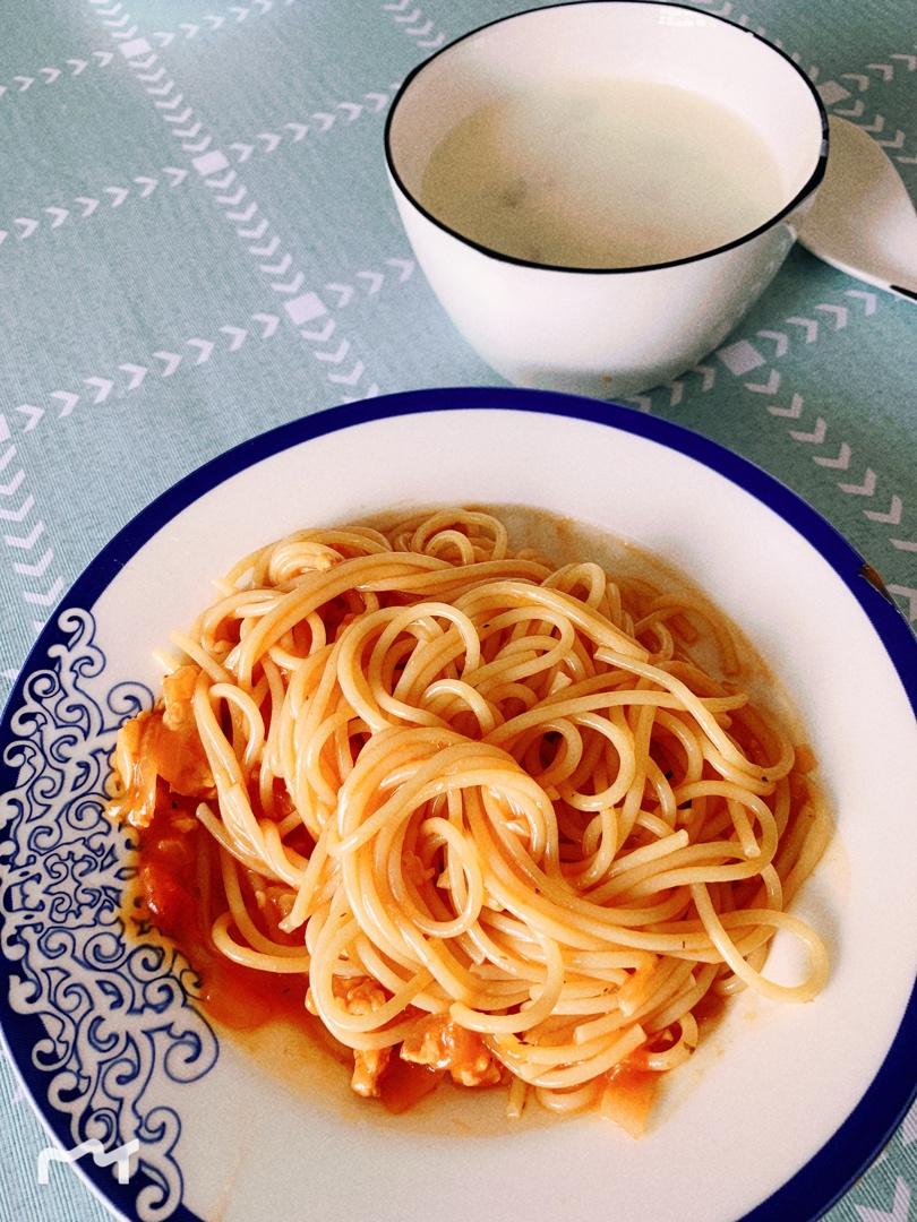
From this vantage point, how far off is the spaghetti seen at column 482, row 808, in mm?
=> The estimated depth of the spaghetti seen at column 482, row 808 from the camera is 377 mm.
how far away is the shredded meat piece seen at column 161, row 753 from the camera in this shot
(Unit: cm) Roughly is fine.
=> The range from the camera to the shredded meat piece seen at column 161, row 753 is 38 cm.
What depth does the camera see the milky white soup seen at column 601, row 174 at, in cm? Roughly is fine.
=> The milky white soup seen at column 601, row 174 lies at roughly 44 cm from the camera.
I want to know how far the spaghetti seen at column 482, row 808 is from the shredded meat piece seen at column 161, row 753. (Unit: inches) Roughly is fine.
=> Straight-line distance, the spaghetti seen at column 482, row 808 to the shredded meat piece seen at column 161, row 753: 3 in.
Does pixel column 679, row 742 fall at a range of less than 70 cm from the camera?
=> Yes
